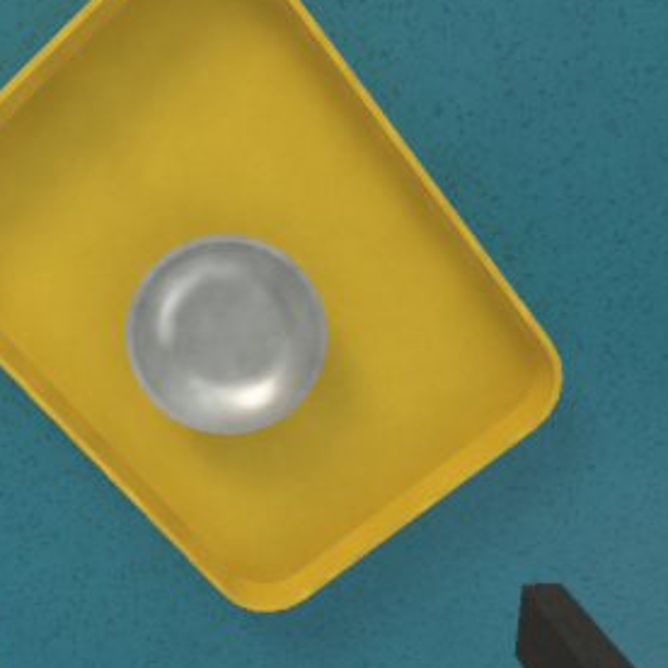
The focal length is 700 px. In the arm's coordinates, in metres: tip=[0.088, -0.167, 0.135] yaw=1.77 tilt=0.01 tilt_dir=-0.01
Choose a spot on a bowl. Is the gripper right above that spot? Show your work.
Bowl: at (226, 335)
Where the gripper would land: (245, 353)
Gap right in the image ≈ -0.009 m
Gap up in the image ≈ 0.008 m
Image right, in the arm's axes = (cos(yaw), sin(yaw)) = (cos(1.77), sin(1.77)) = (-0.198, 0.980)
Image up, in the arm's axes = (-sin(yaw), cos(yaw)) = (-0.980, -0.198)
Move = gap right · image right + gap up · image up = -0.009 · (-0.198, 0.980) + 0.008 · (-0.980, -0.198) = (-0.006, -0.010) m
Target = tip + move = (0.088, -0.167) + (-0.006, -0.010) = (0.082, -0.177) m
Length of the move = √((-0.006)² + (-0.010)²) = 0.012 m
Lined up (within 0.02 m)? 0.012 < 0.02, so yes
